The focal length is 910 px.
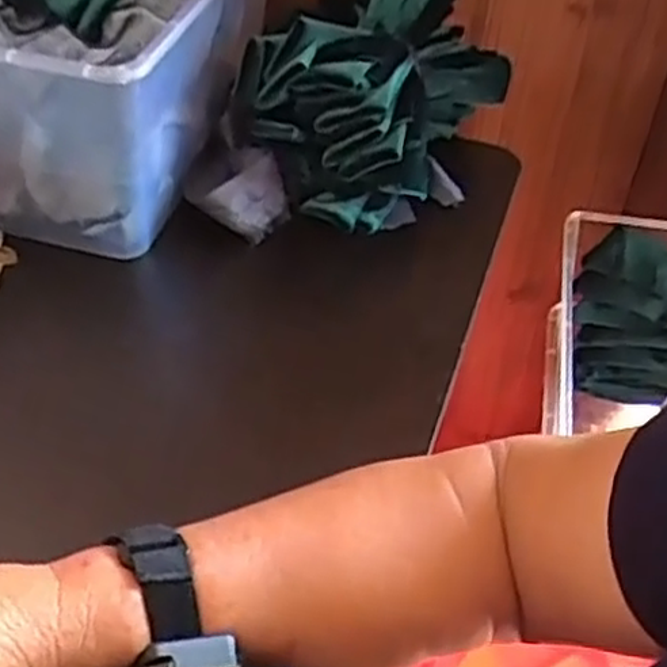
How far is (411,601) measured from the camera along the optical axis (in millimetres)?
363

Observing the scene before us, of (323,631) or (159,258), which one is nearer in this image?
(323,631)

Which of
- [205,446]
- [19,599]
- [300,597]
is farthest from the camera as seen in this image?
[205,446]

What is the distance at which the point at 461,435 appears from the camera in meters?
1.144

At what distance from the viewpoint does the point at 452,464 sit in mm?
401

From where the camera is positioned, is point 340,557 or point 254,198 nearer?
point 340,557

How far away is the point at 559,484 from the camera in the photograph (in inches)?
14.80

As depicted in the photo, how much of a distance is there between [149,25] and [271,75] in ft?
0.268

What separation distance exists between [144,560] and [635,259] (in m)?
0.541

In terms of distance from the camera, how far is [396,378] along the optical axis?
0.545 metres

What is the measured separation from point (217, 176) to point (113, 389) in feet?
0.575

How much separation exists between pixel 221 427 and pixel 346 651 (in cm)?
19.8

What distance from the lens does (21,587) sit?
1.063ft

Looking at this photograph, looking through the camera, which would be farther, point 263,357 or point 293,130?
point 293,130

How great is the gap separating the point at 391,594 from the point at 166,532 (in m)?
0.095

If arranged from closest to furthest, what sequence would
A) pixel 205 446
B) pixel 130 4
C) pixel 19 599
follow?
pixel 19 599
pixel 205 446
pixel 130 4

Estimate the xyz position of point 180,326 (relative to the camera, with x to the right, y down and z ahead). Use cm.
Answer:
(-9.5, -0.3, 56.9)

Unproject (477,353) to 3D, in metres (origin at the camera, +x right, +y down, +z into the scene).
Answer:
(0.168, 0.025, 1.050)

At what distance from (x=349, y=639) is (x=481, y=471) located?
0.311ft

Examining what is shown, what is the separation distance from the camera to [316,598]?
0.356 metres

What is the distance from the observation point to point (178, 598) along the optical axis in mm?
338

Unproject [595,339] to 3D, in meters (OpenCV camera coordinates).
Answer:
(0.228, 0.007, 0.784)

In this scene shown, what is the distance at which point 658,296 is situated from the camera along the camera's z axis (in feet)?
2.480
